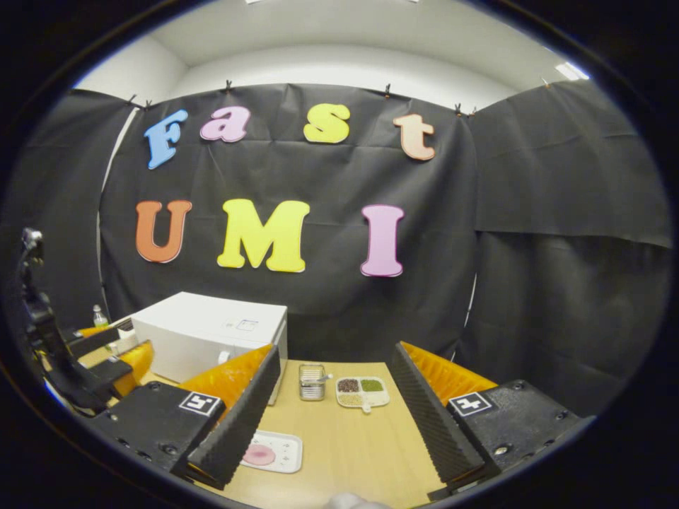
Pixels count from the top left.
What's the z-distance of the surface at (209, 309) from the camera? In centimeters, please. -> 59.3 cm from the camera.
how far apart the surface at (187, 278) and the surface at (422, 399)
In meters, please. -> My estimate is 0.970 m.
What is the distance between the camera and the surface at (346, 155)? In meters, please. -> Around 0.825 m.
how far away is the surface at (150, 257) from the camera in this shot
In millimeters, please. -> About 747 mm from the camera.
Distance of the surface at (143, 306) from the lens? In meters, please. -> It's 0.749 m away.
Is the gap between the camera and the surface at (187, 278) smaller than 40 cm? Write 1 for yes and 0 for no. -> 0
